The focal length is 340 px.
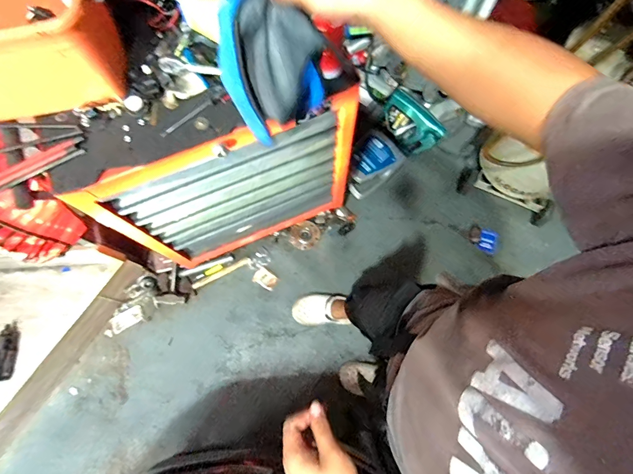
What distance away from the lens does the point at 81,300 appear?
4.049 feet

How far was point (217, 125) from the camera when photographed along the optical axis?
715 mm

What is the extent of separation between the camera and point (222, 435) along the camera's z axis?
1278 mm

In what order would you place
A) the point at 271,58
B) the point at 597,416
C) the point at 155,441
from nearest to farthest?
the point at 597,416, the point at 271,58, the point at 155,441

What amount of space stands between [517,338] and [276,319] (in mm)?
1241

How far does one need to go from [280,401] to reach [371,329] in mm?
690

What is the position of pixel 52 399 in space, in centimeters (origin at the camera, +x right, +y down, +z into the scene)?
(-94.5, 58.2, 123.5)

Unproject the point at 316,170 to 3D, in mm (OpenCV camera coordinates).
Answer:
(-1, -213, 1110)

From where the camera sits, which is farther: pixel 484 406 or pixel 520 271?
pixel 520 271

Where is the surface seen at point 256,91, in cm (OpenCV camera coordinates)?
(-7.9, -19.3, 45.5)

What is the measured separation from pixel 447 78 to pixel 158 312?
140.4 cm

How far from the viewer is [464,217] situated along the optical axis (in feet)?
5.193

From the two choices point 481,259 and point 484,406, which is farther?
point 481,259

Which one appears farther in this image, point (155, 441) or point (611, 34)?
point (155, 441)

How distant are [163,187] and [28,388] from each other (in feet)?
3.240

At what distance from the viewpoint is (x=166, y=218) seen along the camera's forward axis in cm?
95.9

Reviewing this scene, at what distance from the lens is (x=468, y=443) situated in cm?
28.6

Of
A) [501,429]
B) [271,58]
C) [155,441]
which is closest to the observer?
[501,429]

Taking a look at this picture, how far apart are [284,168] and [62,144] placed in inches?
20.31

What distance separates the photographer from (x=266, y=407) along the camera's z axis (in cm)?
133.8

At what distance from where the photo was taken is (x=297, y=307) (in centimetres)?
138.2

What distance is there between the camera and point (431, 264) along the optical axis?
161.5cm

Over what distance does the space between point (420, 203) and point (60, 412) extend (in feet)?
5.420
